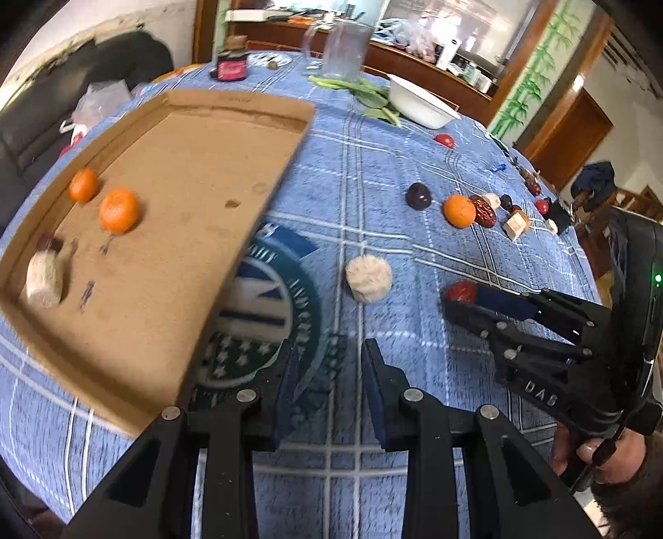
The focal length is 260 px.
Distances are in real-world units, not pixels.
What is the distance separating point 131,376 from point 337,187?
0.216 m

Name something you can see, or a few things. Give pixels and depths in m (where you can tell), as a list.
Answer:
- cardboard tray [232, 253]
- pale beige chunk [368, 279]: 0.153 m

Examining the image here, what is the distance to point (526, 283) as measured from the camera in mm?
233

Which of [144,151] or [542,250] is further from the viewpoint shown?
[542,250]

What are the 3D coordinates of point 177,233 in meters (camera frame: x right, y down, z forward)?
(-0.108, -0.026, 0.155)

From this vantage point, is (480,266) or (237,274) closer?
(237,274)

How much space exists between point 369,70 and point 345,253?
96.0cm

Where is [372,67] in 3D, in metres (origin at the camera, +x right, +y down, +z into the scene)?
(0.156, -0.777, 0.743)

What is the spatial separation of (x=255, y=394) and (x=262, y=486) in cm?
7.2

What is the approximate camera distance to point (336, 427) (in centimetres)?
11.9

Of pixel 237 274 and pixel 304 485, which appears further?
pixel 237 274

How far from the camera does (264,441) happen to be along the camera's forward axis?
0.061 metres

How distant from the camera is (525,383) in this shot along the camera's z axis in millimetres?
88

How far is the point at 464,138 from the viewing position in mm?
429

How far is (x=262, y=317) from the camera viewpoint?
14.5cm

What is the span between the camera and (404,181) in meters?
0.259

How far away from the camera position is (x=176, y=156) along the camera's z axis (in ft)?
0.646

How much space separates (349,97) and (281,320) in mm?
393
